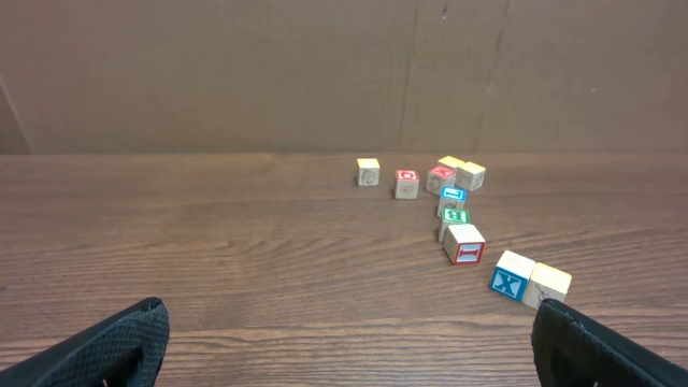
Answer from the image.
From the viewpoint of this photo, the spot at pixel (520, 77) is fifty-nine centimetres away.
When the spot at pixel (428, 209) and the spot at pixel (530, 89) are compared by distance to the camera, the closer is the spot at pixel (428, 209).
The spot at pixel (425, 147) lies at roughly sixty-four centimetres from the camera.
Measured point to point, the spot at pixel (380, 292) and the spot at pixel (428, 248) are nine centimetres apart.
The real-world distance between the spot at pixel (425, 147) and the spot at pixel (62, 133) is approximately sixty-two centimetres.
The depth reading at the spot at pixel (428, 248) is thirty-nine centimetres.
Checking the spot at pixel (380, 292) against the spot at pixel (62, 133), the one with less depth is the spot at pixel (380, 292).
